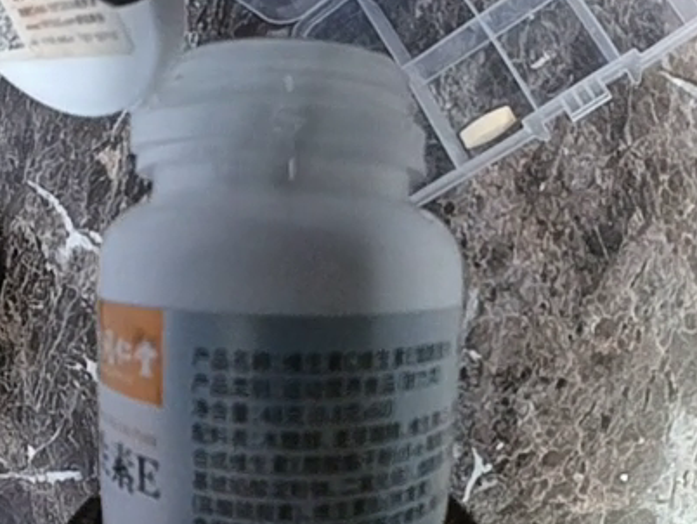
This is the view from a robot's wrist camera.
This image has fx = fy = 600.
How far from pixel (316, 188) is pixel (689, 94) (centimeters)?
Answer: 12.7 cm
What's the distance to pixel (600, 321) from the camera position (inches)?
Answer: 6.0 in
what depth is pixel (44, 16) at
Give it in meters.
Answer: 0.058 m
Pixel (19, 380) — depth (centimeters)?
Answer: 26.6 cm
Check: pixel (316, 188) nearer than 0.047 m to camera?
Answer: No
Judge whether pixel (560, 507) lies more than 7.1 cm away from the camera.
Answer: Yes
